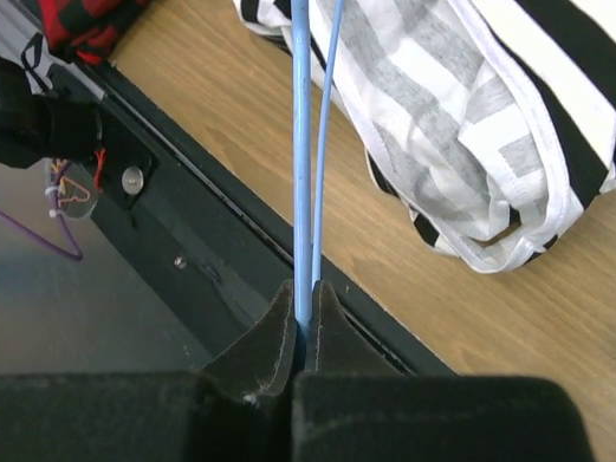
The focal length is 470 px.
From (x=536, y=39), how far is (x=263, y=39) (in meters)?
0.24

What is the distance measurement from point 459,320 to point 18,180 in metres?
0.56

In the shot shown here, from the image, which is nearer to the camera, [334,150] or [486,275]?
[486,275]

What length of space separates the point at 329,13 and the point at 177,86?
21.2 centimetres

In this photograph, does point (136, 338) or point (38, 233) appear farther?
point (38, 233)

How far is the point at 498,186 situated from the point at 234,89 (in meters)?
0.26

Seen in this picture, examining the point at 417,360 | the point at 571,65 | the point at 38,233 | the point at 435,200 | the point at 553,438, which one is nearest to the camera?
the point at 553,438

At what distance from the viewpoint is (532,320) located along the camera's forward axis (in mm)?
310

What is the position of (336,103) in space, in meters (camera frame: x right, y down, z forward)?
(0.022, -0.097, 0.352)

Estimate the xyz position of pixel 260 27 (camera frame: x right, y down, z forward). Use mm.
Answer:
(-37, -161, 368)

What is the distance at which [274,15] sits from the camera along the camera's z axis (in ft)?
1.16

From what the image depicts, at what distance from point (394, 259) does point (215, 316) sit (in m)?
0.19

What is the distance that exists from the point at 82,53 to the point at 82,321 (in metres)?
0.30

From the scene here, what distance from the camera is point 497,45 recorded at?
0.25 meters

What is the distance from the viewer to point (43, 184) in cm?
57.0

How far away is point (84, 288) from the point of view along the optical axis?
541mm

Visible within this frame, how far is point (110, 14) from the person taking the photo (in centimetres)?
46.2

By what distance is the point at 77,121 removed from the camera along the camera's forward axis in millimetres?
474

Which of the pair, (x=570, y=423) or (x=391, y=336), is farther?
(x=391, y=336)

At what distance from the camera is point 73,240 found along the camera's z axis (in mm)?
545

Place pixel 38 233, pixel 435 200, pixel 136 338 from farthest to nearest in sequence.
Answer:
pixel 38 233
pixel 136 338
pixel 435 200

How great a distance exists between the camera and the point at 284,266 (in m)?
0.41

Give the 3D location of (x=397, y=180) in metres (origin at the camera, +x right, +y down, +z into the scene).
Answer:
(0.058, -0.033, 0.299)
